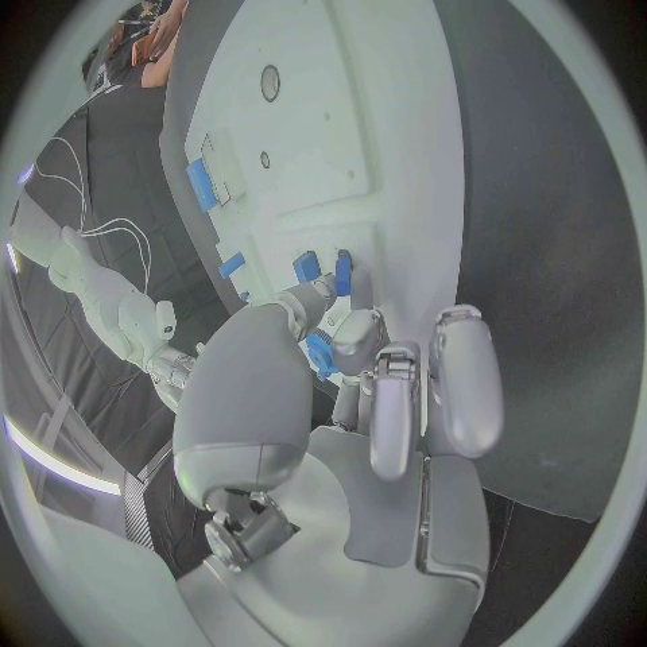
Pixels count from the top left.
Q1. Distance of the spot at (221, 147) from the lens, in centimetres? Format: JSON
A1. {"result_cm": 14.5}

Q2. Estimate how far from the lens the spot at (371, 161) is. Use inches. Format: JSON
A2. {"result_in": 3.5}

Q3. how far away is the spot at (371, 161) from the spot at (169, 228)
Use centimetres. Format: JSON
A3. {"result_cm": 152.8}

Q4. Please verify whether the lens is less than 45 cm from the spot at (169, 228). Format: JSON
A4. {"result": false}

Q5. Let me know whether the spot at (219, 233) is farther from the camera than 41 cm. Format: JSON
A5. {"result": false}

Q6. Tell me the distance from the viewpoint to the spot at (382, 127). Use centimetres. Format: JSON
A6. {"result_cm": 7.5}

